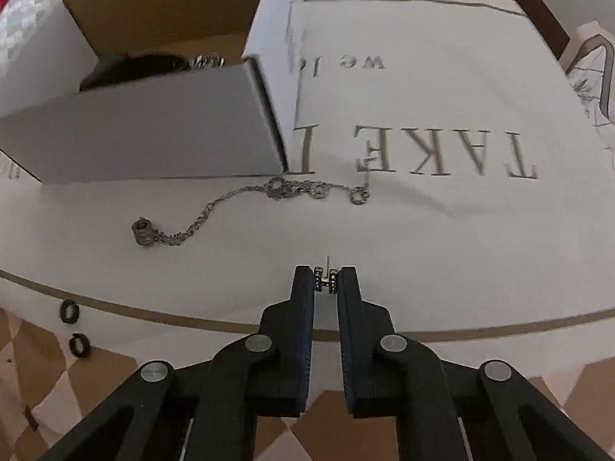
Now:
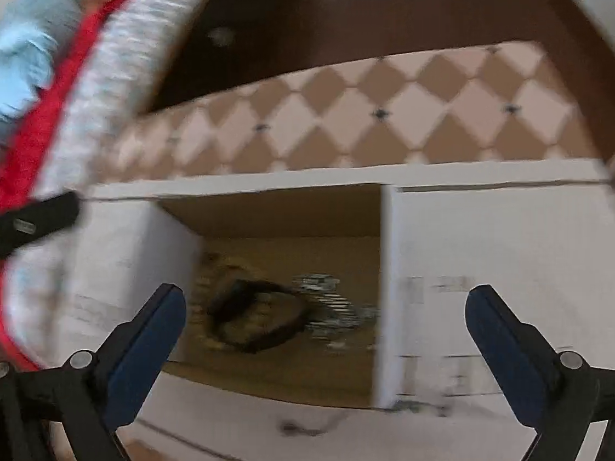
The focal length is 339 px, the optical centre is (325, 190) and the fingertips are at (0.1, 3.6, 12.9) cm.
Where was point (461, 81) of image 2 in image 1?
out of view
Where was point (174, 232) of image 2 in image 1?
[69, 36]
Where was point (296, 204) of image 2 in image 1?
out of view
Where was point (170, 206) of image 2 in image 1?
[71, 3]
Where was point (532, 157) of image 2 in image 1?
out of view
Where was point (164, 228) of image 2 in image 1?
[59, 26]
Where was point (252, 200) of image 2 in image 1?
out of view
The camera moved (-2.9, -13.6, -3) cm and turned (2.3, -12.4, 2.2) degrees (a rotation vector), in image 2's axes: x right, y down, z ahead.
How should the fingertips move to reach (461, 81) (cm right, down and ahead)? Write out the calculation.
In image 1: out of view, so can't triangulate
Depth by eye: about 29.4 cm
Right of the camera: about 13.1 cm
Down from the camera: about -10.4 cm
From the fingertips = (right, down, depth) - fingertips = (13.1, -10.4, 29.4) - (0.1, 3.6, 12.9) = (13.0, -14.0, 16.5) cm
Between the fingers? no
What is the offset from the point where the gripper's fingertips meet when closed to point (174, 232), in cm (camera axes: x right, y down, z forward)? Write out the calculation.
In image 1: (69, 36)
Lens distortion: too large to triangulate
Depth by eye: about 25.3 cm
Right of the camera: about -12.2 cm
Down from the camera: about 3.4 cm
From the fingertips = (right, down, depth) - fingertips = (-12.2, 3.4, 25.3) - (0.1, 3.6, 12.9) = (-12.3, -0.2, 12.4) cm
Between the fingers? no
